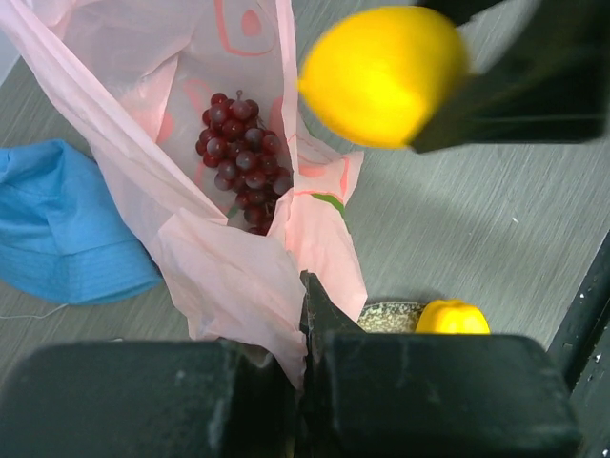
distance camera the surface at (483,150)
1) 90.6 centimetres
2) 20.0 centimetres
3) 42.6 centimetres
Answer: 3
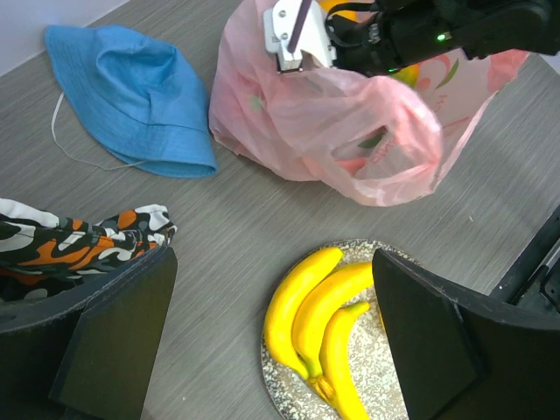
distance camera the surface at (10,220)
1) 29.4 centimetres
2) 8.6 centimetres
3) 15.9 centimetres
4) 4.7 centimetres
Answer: 3
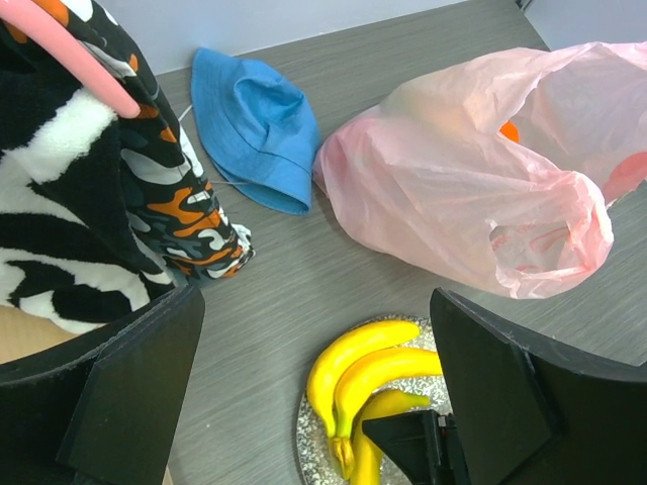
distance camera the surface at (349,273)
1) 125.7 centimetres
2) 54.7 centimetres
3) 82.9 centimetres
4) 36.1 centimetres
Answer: 2
